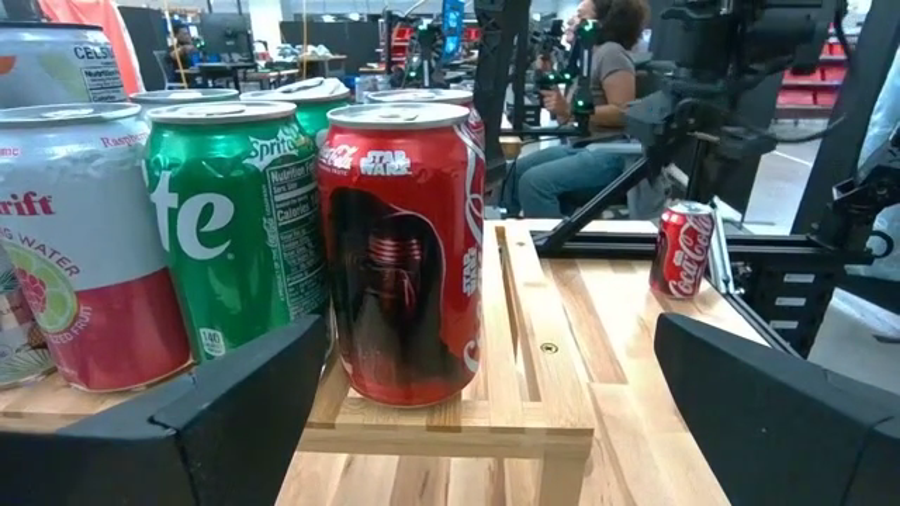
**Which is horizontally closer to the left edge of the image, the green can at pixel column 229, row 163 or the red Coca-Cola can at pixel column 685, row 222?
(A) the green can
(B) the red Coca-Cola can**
A

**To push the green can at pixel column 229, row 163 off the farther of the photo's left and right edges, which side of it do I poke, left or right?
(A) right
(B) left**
B

